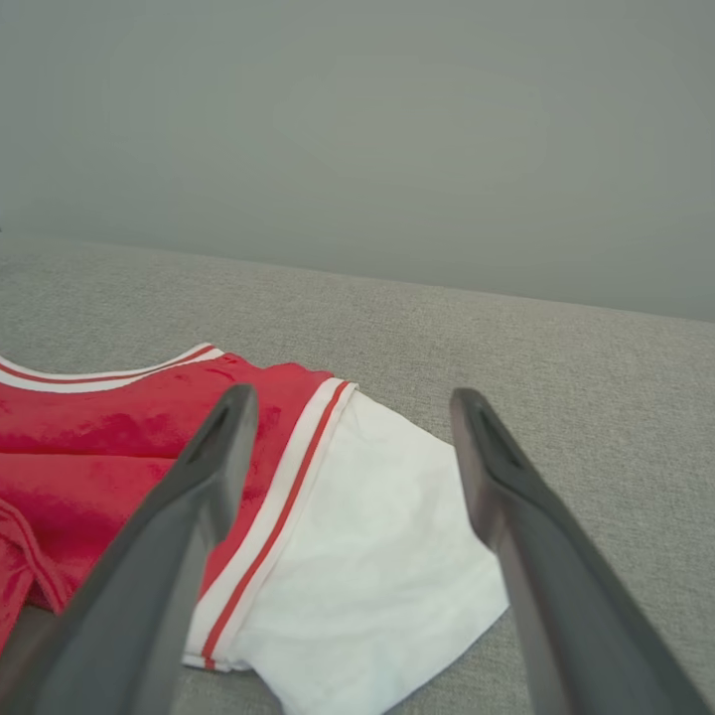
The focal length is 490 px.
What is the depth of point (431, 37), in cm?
44.8
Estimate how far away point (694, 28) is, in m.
0.388
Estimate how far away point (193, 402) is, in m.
0.228
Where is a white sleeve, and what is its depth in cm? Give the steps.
Pixel: (382, 597)
Edge pixels: (291, 537), (485, 629)
Span in the image = sqrt((485 - 291)**2 + (629 - 537)**2) = 215 px
True span ~ 8.0 cm
Depth = focal length * true span / span in the image = 490 * 8.0 / 215 = 18.2 cm
